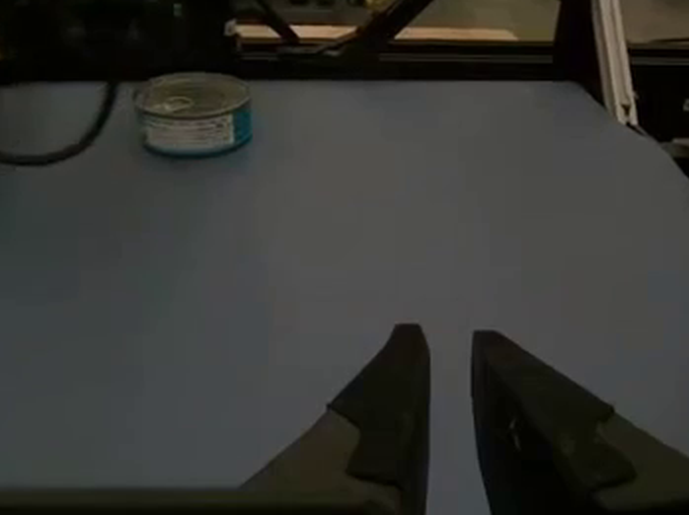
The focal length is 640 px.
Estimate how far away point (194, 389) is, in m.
0.277
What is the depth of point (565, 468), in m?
0.065
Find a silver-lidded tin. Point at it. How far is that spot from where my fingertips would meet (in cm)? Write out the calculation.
Where the fingertips would meet: pixel (457, 364), depth ≈ 11.0 cm
Silver-lidded tin: pixel (190, 105), depth ≈ 45.7 cm
Forward = object depth − fingertip depth = 45.7 − 11.0 = 34.7 cm
Right of the fingertips ≈ -15.9 cm
Down from the fingertips ≈ -12.5 cm
Distance = √(forward² + right² + down²) = √(34.7² + (-15.9)² + (-12.5)²) = 40.2 cm
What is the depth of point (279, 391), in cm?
28.0
